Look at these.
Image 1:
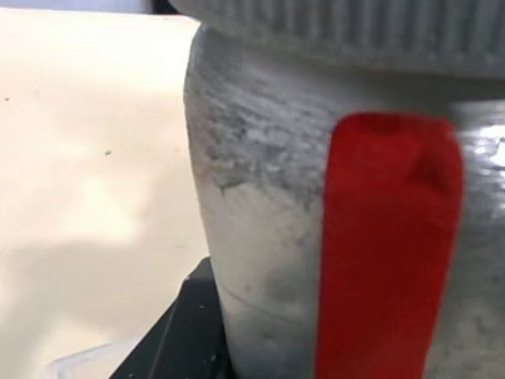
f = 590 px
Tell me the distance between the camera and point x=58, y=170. 14.8 in
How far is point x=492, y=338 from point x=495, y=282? 0.2 in
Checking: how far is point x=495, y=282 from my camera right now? 2.0 in
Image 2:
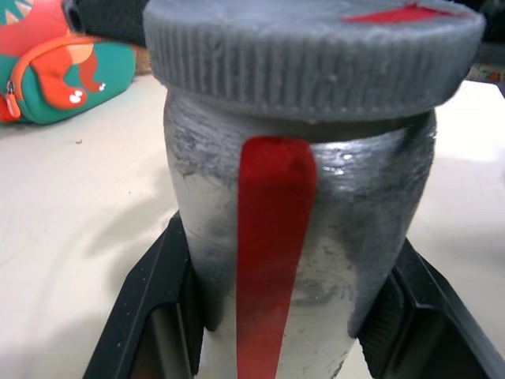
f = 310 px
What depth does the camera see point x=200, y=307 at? 2.8 in
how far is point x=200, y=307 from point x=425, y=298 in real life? 1.8 in
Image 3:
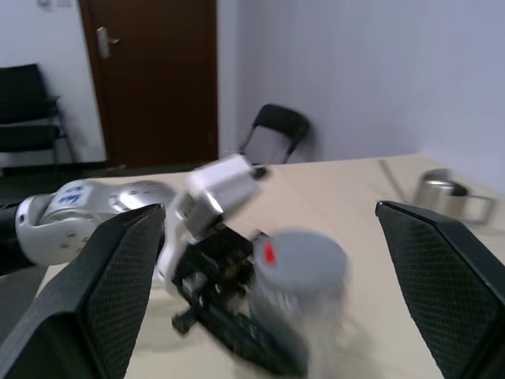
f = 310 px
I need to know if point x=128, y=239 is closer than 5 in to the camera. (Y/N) Y
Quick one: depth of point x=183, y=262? 8.8 in
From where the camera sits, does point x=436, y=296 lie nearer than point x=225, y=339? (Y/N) Y
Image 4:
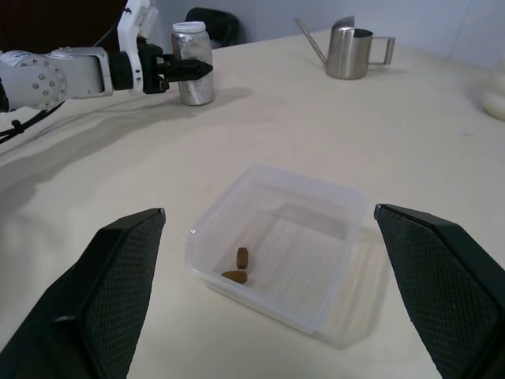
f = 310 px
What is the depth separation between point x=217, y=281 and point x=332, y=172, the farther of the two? 4.8 in
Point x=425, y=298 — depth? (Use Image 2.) 2.3 in
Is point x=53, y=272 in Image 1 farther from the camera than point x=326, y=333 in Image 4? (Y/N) Y
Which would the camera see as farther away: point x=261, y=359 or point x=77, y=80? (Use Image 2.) point x=77, y=80
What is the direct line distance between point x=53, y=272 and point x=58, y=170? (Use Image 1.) 4.1 in
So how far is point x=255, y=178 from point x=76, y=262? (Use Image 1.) 10.2 in
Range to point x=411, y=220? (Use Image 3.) 3.3 in
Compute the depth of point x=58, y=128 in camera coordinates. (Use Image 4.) 17.6 in
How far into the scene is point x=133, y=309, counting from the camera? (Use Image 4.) 2.9 in
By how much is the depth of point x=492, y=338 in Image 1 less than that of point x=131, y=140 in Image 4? 14.5 in
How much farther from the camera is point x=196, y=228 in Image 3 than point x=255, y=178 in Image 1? 6.2 in
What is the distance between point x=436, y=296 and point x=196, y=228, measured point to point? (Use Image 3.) 6.3 in
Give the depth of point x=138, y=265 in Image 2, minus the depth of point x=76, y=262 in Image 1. -9.1 in
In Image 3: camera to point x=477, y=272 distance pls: 2.4 in
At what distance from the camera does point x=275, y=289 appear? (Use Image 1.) 2.2 in
